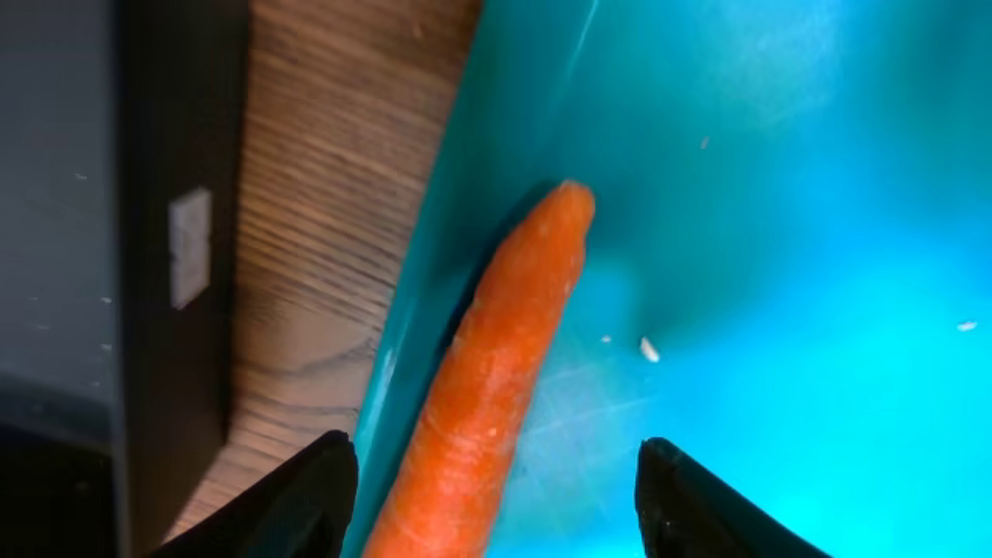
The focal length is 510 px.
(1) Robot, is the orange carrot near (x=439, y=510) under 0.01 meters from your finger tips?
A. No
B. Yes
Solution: A
